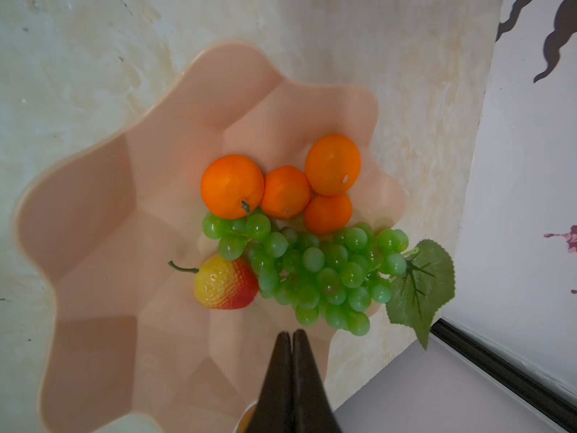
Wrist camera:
How far away does point (509, 327) sit from the point where this was shot (centimeters)? Round it.
48 cm
Estimate how far from the lens point (418, 44) is. Use centimeters. Round it.
27 cm
What's the distance to point (542, 60) from the camera position (centimeters)? Round it.
35 cm
Calculate the distance from point (542, 60) to point (188, 382). Use centimeters. Round it.
59 cm
